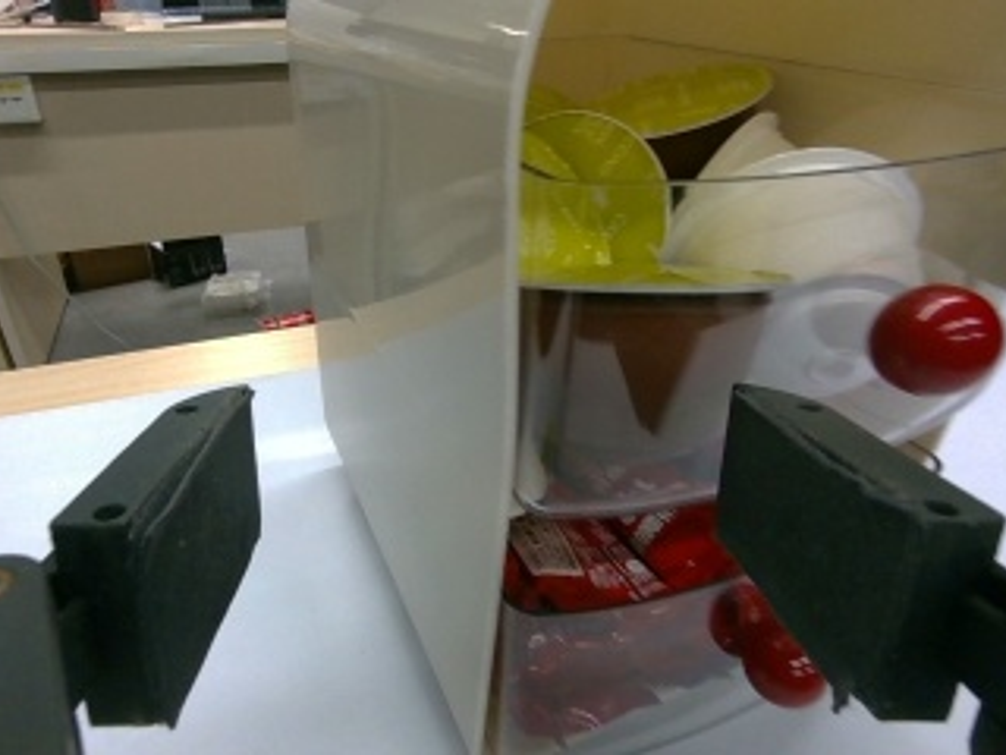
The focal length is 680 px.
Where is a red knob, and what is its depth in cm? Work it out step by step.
Position in the image: (935, 338)
Opposite edges: (936, 284), (936, 391)
Size in pixels = 391 - 284 = 107 px
True size ≈ 1.6 cm
Depth = focal length × true size / size in pixels = 680 × 1.6 / 107 = 10.2 cm
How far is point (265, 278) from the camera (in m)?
2.020
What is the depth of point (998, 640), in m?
0.063
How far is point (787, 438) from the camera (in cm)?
8.3
